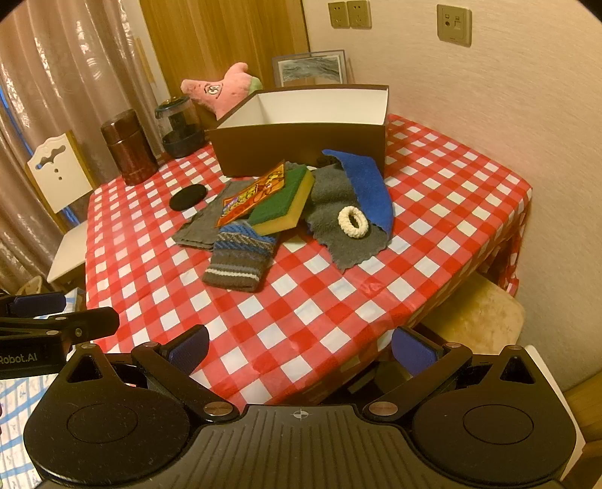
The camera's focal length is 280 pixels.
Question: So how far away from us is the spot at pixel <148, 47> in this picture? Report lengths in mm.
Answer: ~695 mm

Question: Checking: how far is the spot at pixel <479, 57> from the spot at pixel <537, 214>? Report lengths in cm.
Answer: ~35.4 cm

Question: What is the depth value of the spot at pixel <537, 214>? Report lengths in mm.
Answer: ~446 mm

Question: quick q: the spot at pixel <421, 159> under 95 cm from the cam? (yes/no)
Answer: yes

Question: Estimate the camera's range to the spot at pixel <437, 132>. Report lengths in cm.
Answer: ~58.1 cm

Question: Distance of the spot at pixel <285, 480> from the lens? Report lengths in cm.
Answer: ~3.7 cm

